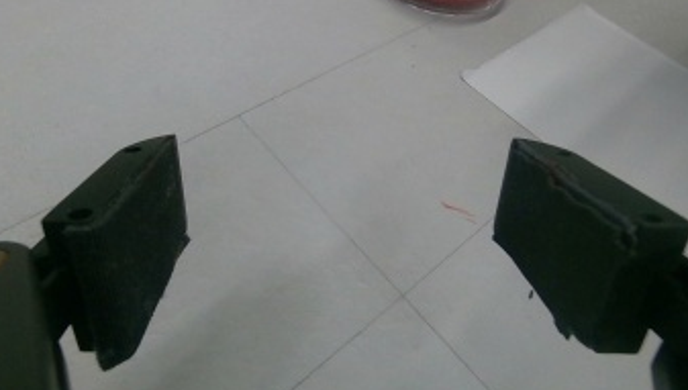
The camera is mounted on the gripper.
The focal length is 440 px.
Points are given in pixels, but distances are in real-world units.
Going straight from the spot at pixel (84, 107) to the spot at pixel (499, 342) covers 6.6 inches.
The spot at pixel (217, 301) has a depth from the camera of 5.1 inches.
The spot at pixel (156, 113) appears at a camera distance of 6.5 inches.
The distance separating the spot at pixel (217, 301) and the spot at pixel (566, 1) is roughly 9.9 inches.
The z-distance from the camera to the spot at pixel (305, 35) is 8.1 inches.
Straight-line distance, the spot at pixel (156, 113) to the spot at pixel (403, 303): 4.5 inches.
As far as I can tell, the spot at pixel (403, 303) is 5.6 inches from the camera.
